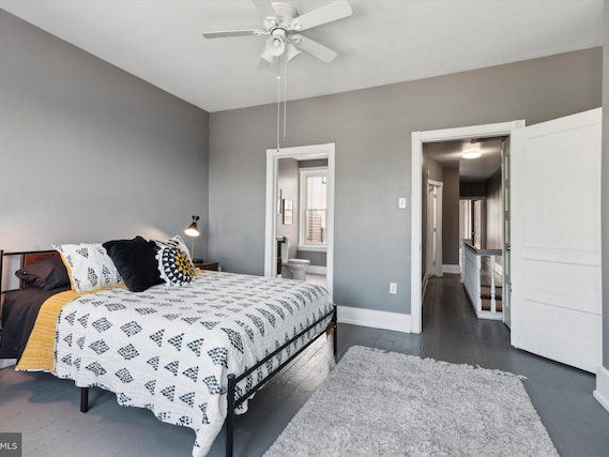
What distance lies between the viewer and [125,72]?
3533 millimetres

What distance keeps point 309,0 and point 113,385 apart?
9.36 feet

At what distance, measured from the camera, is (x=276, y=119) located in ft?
14.7

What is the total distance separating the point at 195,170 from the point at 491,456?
14.2ft

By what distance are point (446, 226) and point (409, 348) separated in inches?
236

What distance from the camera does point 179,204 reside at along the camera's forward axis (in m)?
4.31

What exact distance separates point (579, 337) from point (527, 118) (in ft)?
6.76

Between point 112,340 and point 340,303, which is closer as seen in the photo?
point 112,340

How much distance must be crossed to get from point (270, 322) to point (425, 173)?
172 inches

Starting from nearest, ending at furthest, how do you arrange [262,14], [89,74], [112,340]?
1. [112,340]
2. [262,14]
3. [89,74]

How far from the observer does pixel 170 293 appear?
2.36 meters

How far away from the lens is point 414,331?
145 inches

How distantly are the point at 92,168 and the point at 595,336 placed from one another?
4.70 m

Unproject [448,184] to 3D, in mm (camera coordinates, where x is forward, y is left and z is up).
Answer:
(8243, -3539, 1083)

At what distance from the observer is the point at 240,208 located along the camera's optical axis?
4.70 meters

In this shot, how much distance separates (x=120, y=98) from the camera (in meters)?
3.48

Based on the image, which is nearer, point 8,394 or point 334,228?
point 8,394

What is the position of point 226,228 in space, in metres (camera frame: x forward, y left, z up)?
(4.78, 1.16, 0.00)

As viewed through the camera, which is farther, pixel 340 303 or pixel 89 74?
pixel 340 303

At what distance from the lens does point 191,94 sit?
165 inches

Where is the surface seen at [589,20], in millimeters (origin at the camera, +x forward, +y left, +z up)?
(2735, -2276, 1666)

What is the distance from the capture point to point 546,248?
9.92 ft

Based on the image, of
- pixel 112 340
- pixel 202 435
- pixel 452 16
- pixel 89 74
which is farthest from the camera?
pixel 89 74
